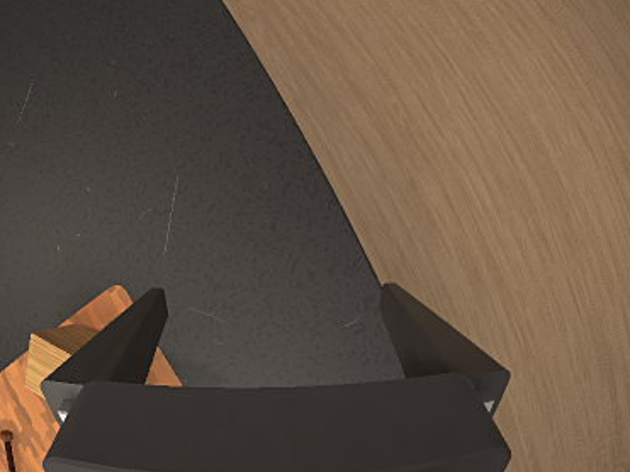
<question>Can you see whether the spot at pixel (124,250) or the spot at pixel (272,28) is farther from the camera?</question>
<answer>the spot at pixel (272,28)</answer>
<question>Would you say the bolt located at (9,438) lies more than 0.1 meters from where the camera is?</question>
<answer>yes</answer>
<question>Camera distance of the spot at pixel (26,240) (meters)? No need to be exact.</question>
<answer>0.26 meters</answer>
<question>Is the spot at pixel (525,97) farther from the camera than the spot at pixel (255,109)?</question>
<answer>yes</answer>
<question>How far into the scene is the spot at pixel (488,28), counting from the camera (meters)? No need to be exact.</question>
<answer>1.12 meters</answer>
